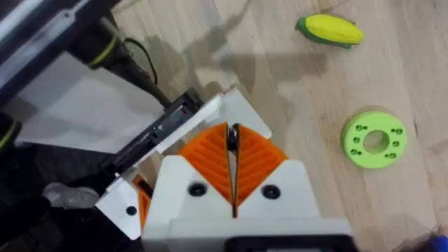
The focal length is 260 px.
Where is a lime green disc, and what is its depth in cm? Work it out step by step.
Position in the image: (374, 139)
Edge pixels: (341, 139), (406, 139)
Apparent size = 406 - 341 = 65 px
Actual size ≈ 9.1 cm
Distance = focal length * actual size / apparent size = 260 * 9.1 / 65 = 36.4 cm
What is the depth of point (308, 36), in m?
0.364
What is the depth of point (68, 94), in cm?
14.2
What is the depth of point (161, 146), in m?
0.214
